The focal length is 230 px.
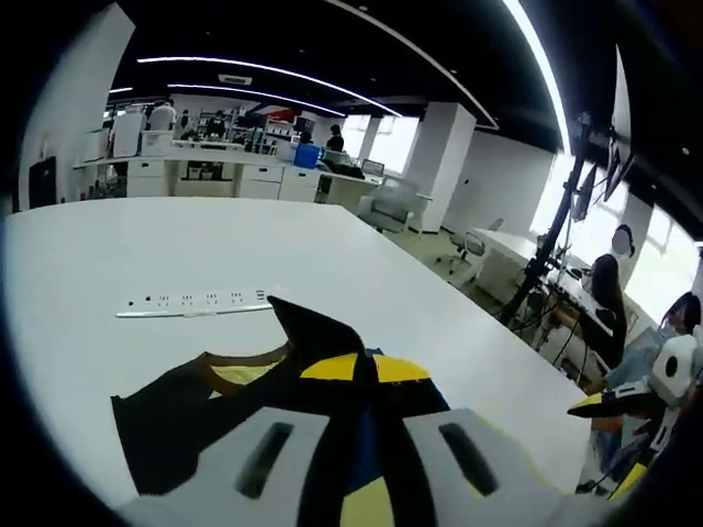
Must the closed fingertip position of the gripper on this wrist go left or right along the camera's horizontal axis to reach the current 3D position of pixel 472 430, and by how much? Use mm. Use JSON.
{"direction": "right", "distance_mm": 35}

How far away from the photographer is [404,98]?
4.071 metres

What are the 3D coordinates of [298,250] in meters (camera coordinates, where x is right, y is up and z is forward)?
(-0.150, 0.018, 0.530)

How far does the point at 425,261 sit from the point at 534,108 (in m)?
3.147

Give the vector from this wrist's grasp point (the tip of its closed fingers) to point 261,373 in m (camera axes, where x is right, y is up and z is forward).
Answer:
(-0.112, -0.081, 0.099)

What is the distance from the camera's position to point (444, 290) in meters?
0.558

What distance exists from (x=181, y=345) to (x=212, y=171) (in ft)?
15.196

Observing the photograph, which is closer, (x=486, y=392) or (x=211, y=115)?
(x=486, y=392)

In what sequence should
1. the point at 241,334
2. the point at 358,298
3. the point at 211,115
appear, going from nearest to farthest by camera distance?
the point at 241,334 → the point at 358,298 → the point at 211,115

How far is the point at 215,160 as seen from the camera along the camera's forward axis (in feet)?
5.381

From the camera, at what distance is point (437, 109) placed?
140.62 inches

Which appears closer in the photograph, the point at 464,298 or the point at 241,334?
the point at 241,334

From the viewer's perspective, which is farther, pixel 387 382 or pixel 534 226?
pixel 534 226

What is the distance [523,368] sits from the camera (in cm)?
33.8

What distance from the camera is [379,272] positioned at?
54.8cm

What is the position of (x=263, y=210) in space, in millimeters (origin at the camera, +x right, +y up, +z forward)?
(-329, 160, 711)

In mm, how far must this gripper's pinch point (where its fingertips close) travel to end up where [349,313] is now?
265

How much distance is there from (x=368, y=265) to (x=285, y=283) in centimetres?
22.9

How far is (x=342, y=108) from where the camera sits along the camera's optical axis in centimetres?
562.6

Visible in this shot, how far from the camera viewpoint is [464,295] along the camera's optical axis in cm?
55.5

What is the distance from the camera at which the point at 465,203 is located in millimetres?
4456

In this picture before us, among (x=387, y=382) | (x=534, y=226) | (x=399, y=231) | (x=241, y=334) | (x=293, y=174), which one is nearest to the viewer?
(x=387, y=382)

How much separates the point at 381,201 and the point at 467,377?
2.550 meters

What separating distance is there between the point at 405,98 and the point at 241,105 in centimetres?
417.4

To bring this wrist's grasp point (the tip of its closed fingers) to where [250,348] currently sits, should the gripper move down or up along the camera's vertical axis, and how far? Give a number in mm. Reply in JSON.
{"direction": "down", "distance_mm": 65}

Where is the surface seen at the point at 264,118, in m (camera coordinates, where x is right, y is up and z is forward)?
(-2.423, 3.477, 4.606)

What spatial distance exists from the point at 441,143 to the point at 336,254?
399.2cm
